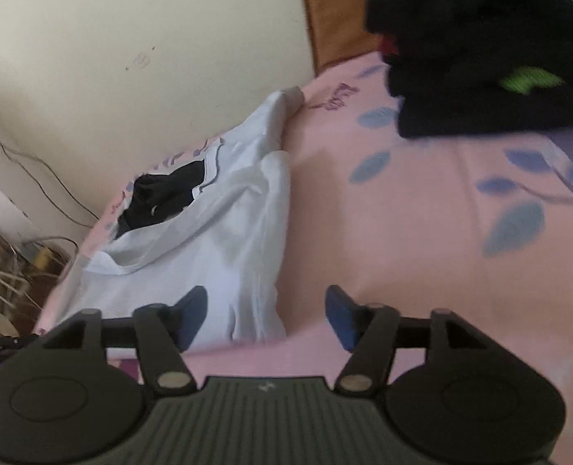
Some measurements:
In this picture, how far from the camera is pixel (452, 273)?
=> ~5.9 inches
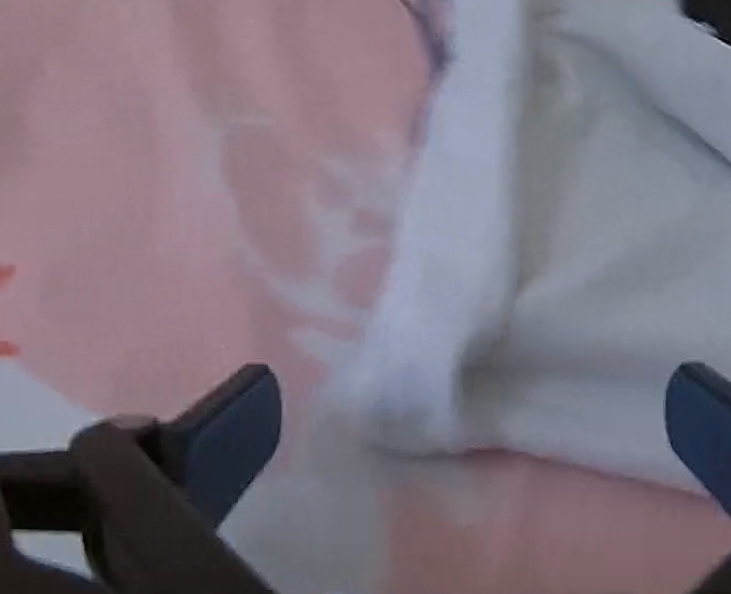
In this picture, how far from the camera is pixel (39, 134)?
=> ~7.3 inches
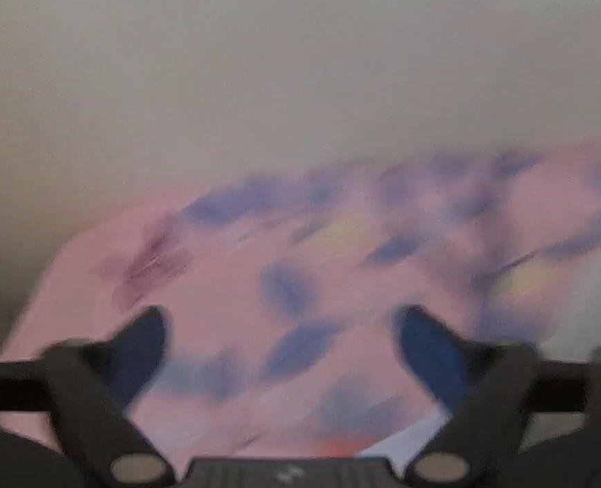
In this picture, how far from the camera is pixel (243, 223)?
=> ~12.8 inches
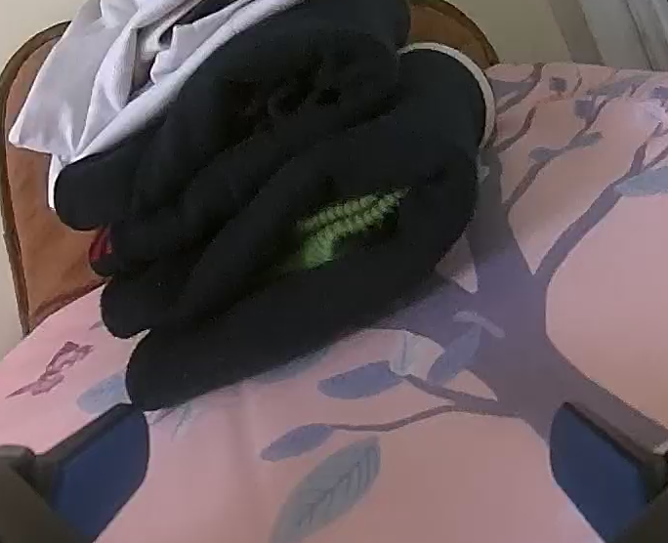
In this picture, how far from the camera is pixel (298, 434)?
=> ~8.4 inches
